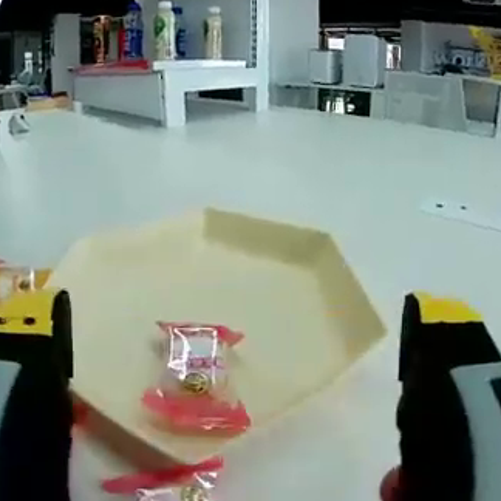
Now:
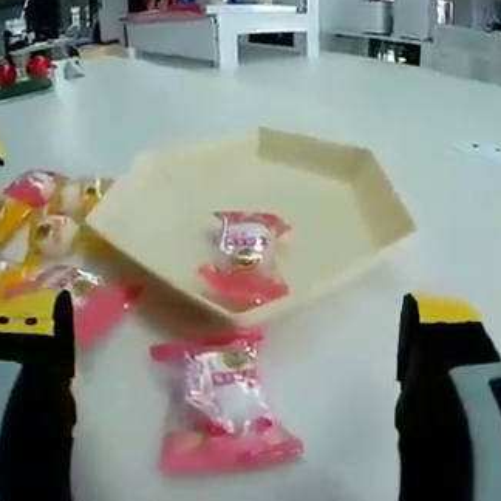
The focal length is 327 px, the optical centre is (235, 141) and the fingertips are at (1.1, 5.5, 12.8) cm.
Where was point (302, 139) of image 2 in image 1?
[254, 222]
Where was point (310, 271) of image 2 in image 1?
[270, 390]
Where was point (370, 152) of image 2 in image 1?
[331, 238]
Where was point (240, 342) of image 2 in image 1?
[197, 475]
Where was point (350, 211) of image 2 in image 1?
[311, 307]
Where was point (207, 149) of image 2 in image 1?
[149, 234]
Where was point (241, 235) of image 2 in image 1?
[188, 356]
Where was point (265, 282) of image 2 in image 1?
[219, 407]
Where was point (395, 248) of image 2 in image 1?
[364, 357]
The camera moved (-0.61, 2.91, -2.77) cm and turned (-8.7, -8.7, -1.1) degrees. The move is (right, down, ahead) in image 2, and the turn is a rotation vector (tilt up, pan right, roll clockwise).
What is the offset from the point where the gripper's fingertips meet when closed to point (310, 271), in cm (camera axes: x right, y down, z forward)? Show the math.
Match in image 1: (270, 390)
Lens distortion: too large to triangulate
Depth ≈ 17.1 cm
Right of the camera ≈ 4.2 cm
Down from the camera ≈ 7.3 cm
Offset = (right, down, depth) − fingertips = (4.2, 7.3, 17.1) − (1.1, 5.5, 12.8) = (3.1, 1.8, 4.3) cm
Is that point where the fingertips would close? no
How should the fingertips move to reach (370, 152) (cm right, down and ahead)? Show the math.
Match in image 1: (331, 238)
Lens distortion: too large to triangulate
Depth ≈ 24.9 cm
Right of the camera ≈ 10.9 cm
Down from the camera ≈ 0.8 cm
Offset = (right, down, depth) − fingertips = (10.9, 0.8, 24.9) − (1.1, 5.5, 12.8) = (9.8, -4.7, 12.1) cm
Is that point where the fingertips would close? no
